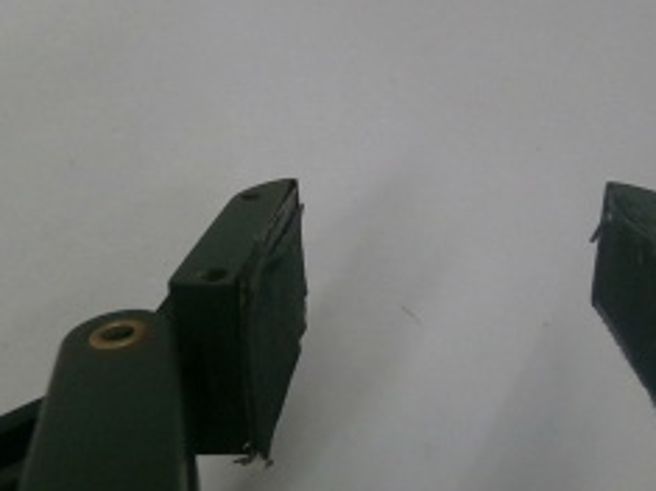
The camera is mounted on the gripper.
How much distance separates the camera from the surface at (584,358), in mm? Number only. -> 146
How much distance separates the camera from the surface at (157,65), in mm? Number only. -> 162
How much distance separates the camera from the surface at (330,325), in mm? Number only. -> 142
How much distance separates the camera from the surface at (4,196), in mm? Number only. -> 144
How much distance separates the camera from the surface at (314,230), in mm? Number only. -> 150
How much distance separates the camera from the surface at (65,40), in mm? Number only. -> 161
